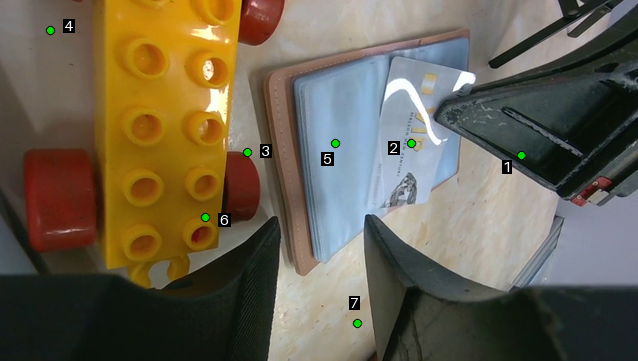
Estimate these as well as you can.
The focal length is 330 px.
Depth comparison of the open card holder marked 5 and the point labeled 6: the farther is the open card holder marked 5.
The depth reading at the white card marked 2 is 0.19 m.
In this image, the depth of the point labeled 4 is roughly 0.08 m.
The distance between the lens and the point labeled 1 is 0.19 m.
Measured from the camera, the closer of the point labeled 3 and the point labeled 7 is the point labeled 3.
